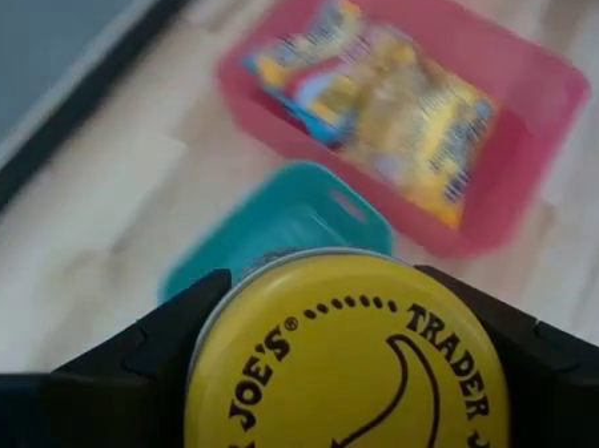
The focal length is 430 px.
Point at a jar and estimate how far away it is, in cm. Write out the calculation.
Location: (345, 359)
Edge pixels: (195, 347), (494, 347)
Apparent size = 494 - 195 = 299 px
Real size ≈ 4.6 cm
Depth = focal length × real size / apparent size = 430 × 4.6 / 299 = 6.6 cm
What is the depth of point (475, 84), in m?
0.412
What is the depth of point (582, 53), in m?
0.437
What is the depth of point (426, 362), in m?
0.063
